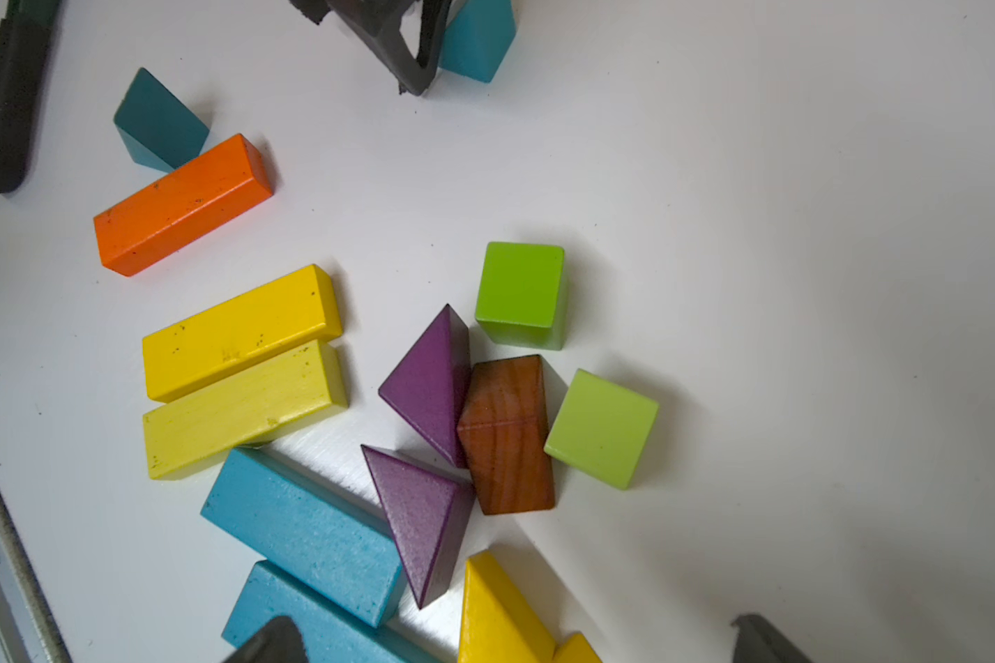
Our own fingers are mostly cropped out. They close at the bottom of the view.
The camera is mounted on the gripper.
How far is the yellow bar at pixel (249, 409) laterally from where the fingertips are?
left by 11.0 cm

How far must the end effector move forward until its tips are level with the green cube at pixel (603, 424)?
about 7.3 cm

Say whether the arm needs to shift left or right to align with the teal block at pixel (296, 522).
left

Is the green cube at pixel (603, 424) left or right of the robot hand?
right

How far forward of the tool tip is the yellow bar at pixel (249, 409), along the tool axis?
about 11.2 cm

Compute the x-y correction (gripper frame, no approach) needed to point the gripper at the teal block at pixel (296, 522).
left by 8.4 cm, down by 4.3 cm

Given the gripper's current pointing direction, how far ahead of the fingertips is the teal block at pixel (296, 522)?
about 8.1 cm

